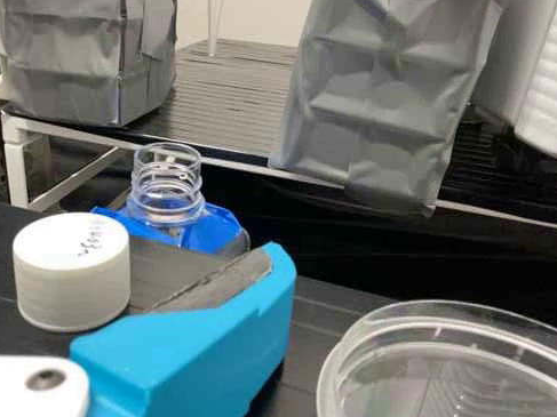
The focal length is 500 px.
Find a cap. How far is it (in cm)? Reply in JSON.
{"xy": [72, 269], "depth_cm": 16.3}
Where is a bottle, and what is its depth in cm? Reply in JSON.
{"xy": [167, 191], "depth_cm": 25.6}
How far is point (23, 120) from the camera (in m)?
0.37
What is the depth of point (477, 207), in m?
0.30
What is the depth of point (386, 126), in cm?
26.6
